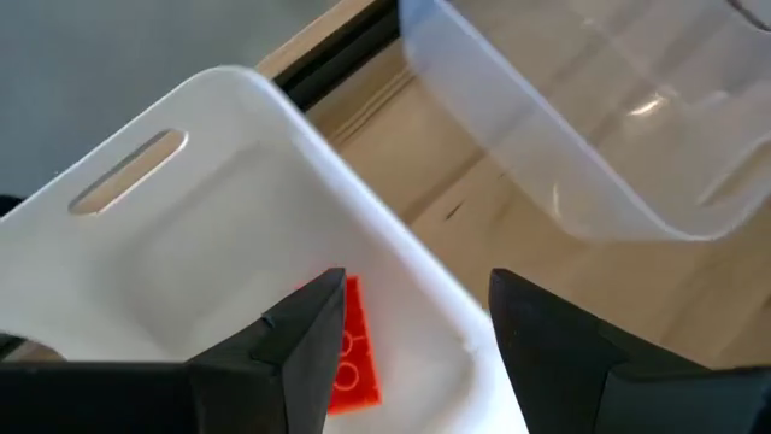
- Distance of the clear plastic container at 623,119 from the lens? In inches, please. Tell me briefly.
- 9.7 in.
